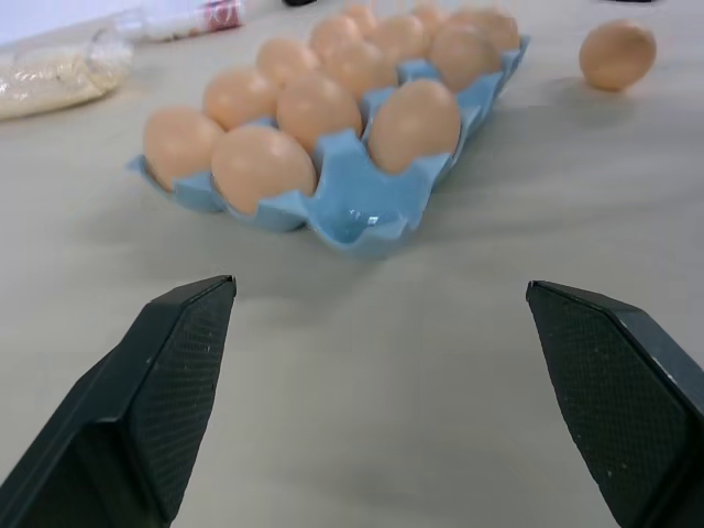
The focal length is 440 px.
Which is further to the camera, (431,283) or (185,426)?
(431,283)

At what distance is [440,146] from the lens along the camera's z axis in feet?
0.582

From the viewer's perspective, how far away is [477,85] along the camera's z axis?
223 mm

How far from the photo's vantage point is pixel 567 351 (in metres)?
0.086

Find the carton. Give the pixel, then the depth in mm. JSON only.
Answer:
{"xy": [352, 209], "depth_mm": 180}

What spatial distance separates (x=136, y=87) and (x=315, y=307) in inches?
12.88

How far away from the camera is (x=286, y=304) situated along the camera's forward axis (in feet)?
0.544

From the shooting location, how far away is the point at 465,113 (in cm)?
19.8

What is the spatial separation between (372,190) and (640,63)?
200 millimetres

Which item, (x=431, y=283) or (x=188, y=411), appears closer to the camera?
(x=188, y=411)

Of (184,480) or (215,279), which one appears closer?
(184,480)

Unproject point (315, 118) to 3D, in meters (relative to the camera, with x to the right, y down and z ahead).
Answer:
(-0.016, -0.065, 0.189)

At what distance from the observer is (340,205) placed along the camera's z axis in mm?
178

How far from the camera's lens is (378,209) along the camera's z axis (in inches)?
7.05

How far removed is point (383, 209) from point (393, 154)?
0.077 ft

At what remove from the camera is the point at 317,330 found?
15.3cm

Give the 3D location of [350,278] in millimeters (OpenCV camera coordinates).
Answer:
(0, 5, 175)
